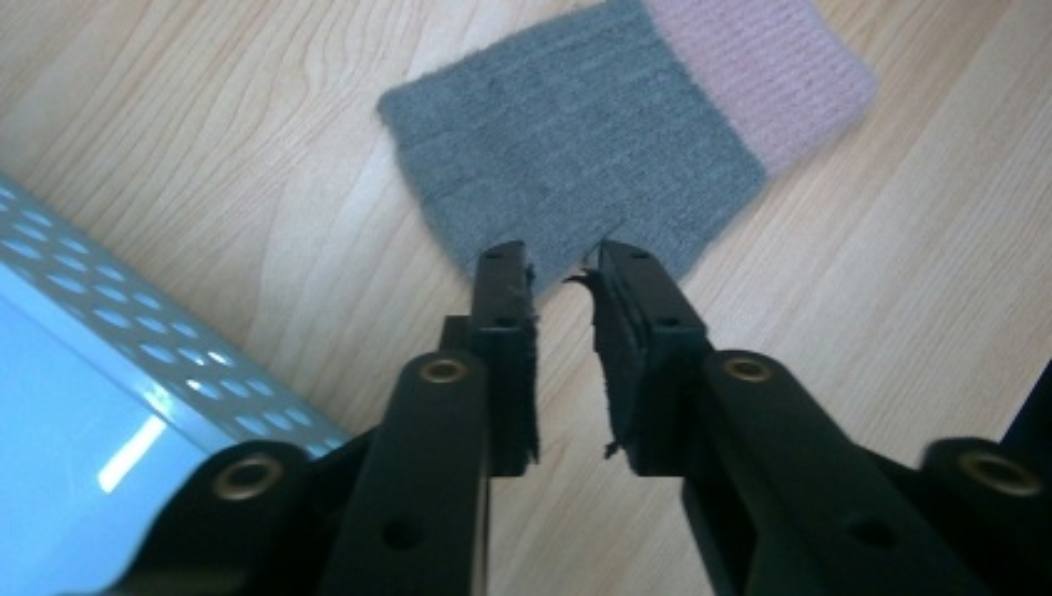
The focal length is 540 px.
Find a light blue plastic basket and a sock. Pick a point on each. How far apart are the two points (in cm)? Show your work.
Light blue plastic basket: at (132, 393), depth ≈ 10.3 cm
Sock: at (619, 122), depth ≈ 19.3 cm
Offset in the image plane ≈ 13.6 cm
Depth offset = 19.3 - 10.3 = 9.0 cm
Total distance = sqrt(offset in the image plane^2 + depth offset^2) = sqrt(13.6^2 + 9.0^2) = 16.3 cm
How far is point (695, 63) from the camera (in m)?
0.199
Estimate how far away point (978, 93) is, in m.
0.203
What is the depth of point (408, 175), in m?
0.194
